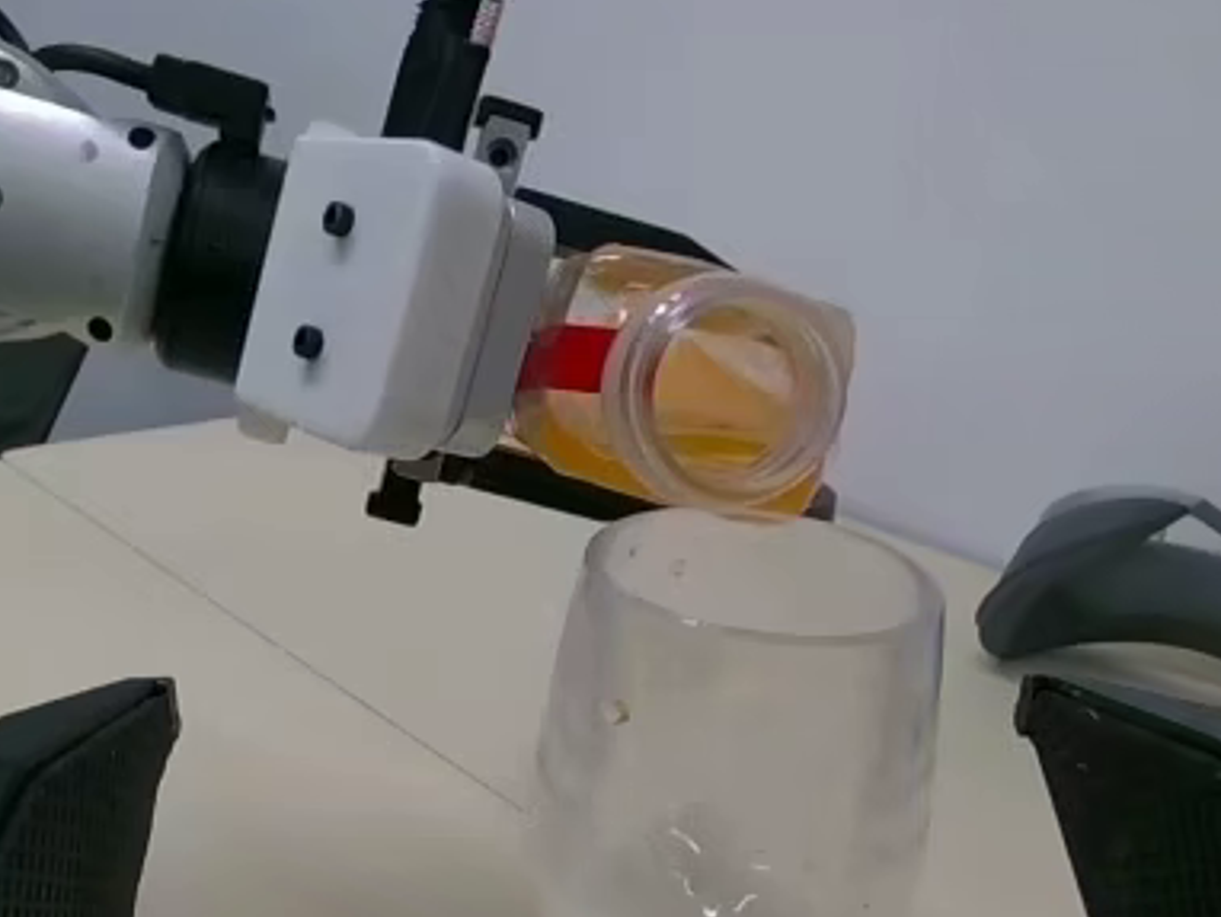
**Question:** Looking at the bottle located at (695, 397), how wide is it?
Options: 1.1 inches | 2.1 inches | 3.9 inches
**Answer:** 2.1 inches

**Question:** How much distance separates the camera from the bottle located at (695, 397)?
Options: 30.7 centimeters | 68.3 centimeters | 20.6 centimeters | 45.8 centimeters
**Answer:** 20.6 centimeters

